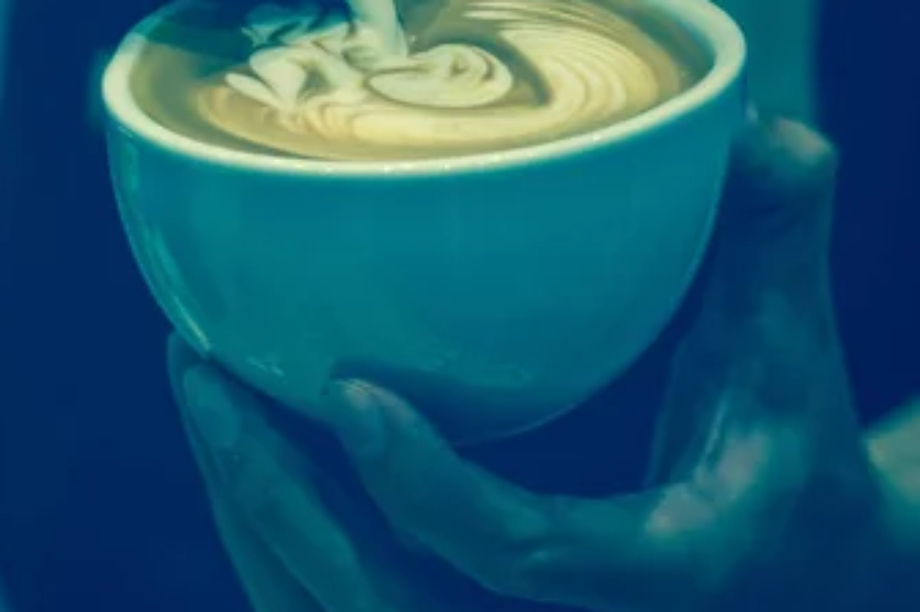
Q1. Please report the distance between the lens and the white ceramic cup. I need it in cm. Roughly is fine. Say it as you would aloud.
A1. Thirty-seven centimetres

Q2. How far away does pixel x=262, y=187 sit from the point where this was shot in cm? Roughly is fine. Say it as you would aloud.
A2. Thirty-seven centimetres

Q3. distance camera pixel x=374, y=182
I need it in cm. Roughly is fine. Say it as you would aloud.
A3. Thirty-seven centimetres

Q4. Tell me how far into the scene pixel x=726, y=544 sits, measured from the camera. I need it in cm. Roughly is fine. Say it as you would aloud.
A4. Forty-six centimetres

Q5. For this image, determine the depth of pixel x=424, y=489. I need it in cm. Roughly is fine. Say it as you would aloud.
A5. Forty centimetres

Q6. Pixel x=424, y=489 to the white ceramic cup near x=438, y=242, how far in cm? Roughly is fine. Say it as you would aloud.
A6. Six centimetres

